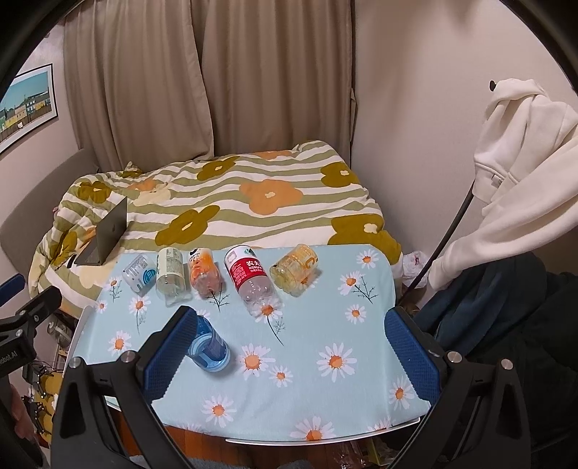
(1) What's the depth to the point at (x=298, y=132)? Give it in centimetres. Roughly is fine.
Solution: ~152 centimetres
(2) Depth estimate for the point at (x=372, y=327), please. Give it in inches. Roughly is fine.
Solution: ~14 inches
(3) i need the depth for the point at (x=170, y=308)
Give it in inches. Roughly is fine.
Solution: ~16 inches
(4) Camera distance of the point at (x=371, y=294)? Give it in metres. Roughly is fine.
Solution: ~0.41 metres
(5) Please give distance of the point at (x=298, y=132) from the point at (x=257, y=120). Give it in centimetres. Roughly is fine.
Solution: ~33 centimetres
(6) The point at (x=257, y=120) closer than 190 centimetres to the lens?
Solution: yes
